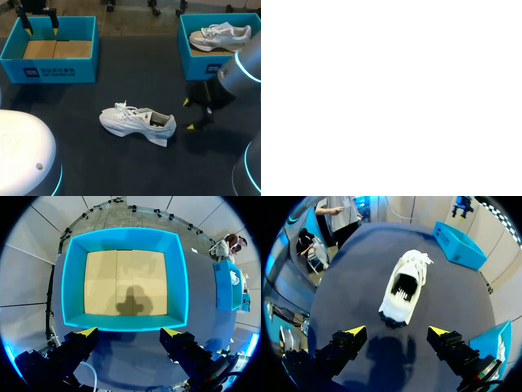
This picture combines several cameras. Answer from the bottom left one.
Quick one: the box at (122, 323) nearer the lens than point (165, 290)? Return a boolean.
True
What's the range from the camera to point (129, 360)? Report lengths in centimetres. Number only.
34.4
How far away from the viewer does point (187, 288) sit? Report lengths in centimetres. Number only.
20.6
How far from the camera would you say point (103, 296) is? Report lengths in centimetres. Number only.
33.9
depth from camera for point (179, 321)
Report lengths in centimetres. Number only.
23.3
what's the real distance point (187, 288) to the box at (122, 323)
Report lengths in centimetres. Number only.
21.6
